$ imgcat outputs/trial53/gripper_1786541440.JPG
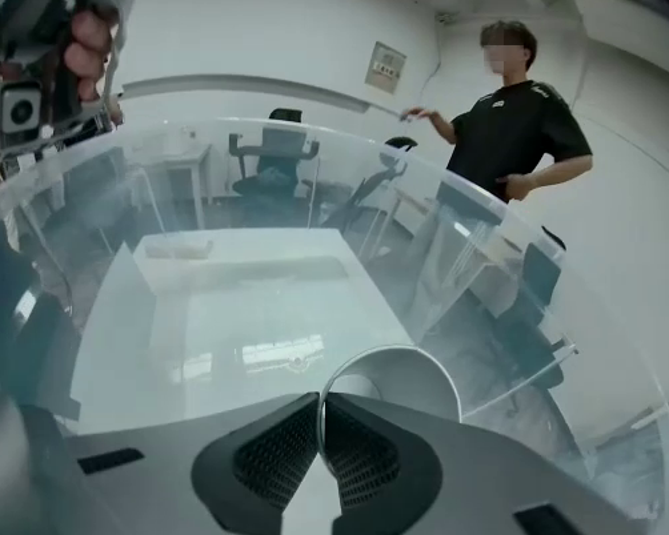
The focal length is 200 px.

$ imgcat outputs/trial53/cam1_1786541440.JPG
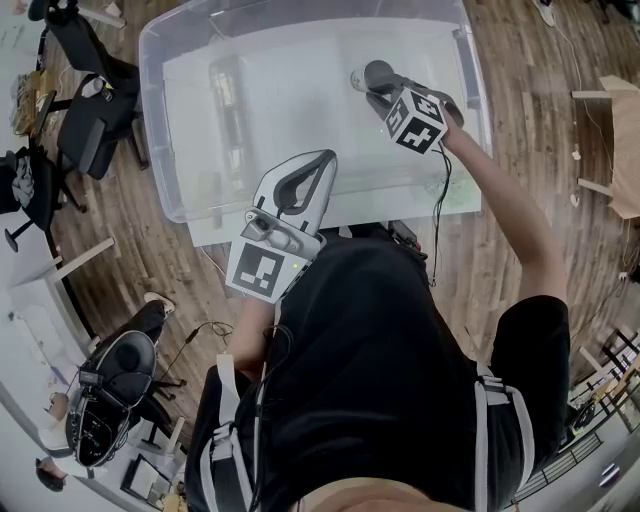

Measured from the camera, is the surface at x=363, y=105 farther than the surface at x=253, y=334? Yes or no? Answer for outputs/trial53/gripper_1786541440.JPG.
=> Yes.
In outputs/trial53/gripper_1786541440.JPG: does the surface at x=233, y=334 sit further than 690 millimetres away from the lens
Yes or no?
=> No.
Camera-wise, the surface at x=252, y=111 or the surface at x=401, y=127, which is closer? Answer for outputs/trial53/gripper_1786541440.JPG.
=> The surface at x=252, y=111.
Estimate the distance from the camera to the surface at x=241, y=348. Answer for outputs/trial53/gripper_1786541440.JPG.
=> Around 317 millimetres.
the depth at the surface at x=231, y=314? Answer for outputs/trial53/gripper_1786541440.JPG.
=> Around 354 millimetres.
